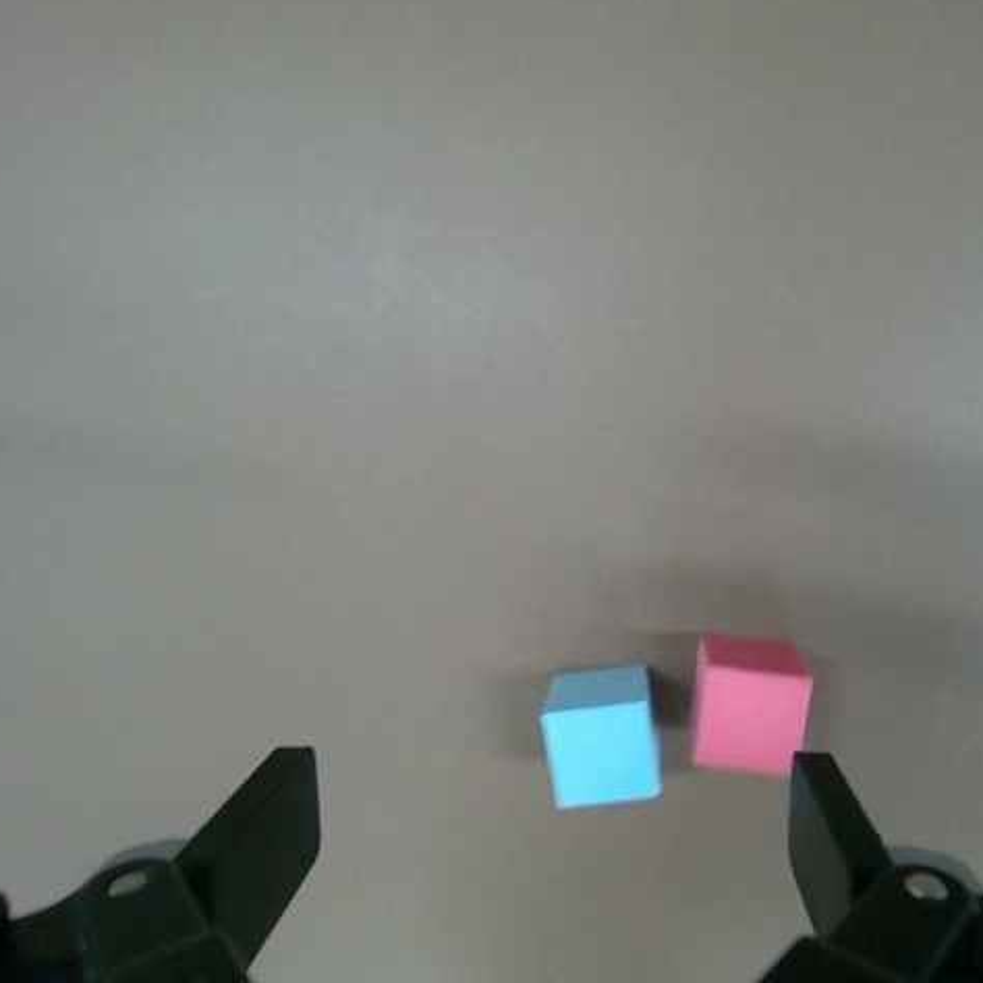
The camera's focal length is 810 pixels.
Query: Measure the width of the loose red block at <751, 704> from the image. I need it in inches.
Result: 2.6 in.
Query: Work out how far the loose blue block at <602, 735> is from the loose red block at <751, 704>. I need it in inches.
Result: 3.4 in.
